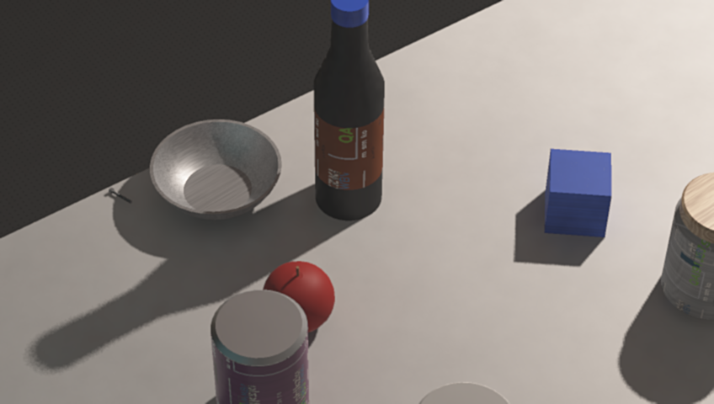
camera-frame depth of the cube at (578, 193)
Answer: ~1.51 m.
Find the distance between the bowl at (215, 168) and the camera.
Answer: ~1.60 m.
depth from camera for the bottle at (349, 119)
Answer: ~1.47 m.
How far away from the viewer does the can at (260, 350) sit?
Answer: ~1.32 m.
